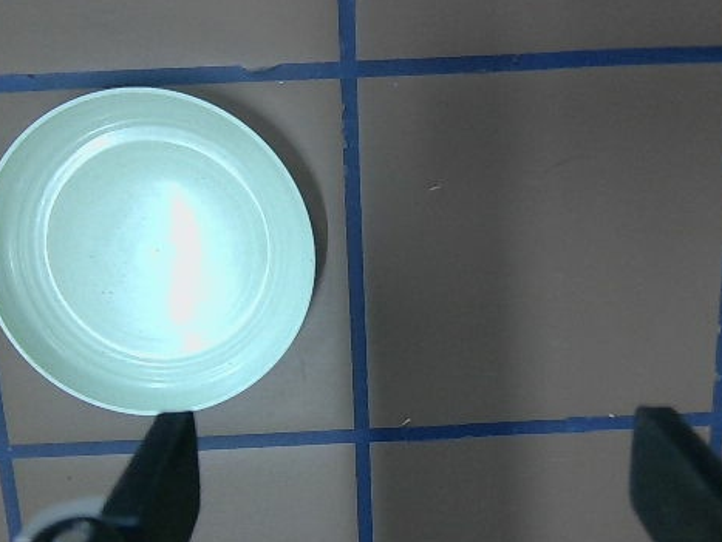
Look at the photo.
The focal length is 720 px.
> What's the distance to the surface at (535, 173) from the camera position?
17.7 inches
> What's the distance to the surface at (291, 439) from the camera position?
19.4 inches
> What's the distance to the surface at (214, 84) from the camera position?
17.0 inches
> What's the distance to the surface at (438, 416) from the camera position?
19.3 inches
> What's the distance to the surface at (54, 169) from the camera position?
17.0 inches
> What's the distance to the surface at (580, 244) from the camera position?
18.1 inches
